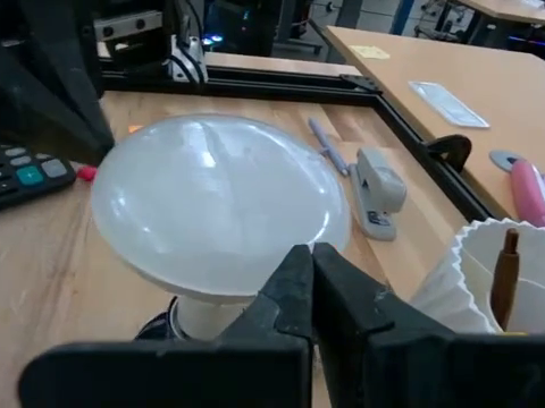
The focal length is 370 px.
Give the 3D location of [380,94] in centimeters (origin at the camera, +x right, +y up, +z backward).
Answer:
(17.8, 18.0, -60.3)

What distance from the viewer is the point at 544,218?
40.8 cm

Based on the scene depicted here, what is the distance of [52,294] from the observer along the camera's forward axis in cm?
26.3

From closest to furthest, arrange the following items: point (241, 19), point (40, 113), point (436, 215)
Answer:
point (40, 113), point (436, 215), point (241, 19)

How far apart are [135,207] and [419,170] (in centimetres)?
42.9

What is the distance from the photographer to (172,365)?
1.36 inches

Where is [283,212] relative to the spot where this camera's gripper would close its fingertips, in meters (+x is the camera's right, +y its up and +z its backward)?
(-0.007, 0.015, -0.022)

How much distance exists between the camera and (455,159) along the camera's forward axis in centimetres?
49.2

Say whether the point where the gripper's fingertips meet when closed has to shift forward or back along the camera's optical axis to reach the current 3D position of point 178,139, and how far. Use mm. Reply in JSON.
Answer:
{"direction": "forward", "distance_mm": 36}

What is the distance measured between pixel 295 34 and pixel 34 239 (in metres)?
3.270

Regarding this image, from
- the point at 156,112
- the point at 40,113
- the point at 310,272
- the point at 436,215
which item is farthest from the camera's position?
the point at 156,112

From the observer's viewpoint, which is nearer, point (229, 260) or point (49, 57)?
point (229, 260)

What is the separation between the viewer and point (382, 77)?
73.4cm

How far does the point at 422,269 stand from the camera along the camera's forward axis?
345 millimetres

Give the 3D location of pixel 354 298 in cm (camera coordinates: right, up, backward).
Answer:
(1.6, -1.8, -7.1)

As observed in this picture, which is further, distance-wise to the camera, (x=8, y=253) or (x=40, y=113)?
(x=8, y=253)

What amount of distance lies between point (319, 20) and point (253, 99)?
3326 millimetres

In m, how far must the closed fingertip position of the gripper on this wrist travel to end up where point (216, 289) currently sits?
0.030

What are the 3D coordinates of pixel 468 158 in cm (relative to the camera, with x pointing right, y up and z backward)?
(26.5, 6.2, -49.6)

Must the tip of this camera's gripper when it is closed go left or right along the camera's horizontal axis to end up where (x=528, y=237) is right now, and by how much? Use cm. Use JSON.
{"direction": "right", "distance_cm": 14.5}

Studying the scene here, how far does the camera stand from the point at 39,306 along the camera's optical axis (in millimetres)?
255

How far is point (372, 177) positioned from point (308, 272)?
1.035ft

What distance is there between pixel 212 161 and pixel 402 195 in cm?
25.9

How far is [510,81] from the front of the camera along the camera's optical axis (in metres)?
0.863

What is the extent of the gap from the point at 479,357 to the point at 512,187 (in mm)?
546

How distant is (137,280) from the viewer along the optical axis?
0.933ft

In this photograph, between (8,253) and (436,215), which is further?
(436,215)
